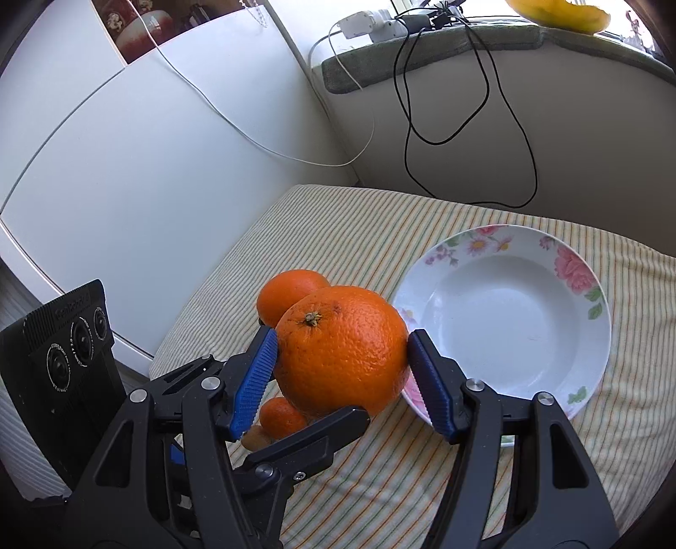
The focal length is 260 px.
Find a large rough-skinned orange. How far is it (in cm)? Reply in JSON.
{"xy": [341, 340], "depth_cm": 10.6}
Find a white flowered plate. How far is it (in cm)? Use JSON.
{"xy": [505, 300], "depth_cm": 18.5}
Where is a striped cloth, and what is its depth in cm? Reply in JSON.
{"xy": [407, 466], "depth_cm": 14.2}
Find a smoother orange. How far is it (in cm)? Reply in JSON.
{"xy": [280, 420], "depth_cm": 17.4}
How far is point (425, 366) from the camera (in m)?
0.092
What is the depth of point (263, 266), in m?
0.368
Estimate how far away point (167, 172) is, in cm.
33.0
